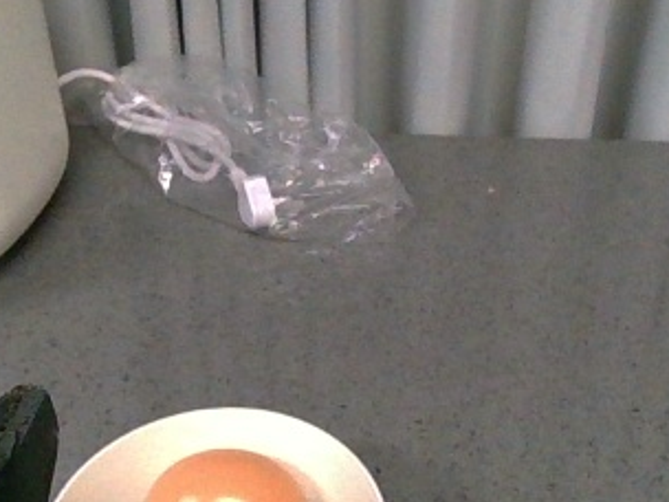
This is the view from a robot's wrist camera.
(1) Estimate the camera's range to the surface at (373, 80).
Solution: 67.7cm
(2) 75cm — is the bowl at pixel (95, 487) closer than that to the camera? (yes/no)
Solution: yes
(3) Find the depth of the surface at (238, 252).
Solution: 53.1cm
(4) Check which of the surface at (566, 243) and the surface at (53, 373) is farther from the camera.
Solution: the surface at (566, 243)
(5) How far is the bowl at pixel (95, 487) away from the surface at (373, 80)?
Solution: 43.2cm
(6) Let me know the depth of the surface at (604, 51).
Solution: 66.0cm
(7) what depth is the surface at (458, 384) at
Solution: 43.4cm
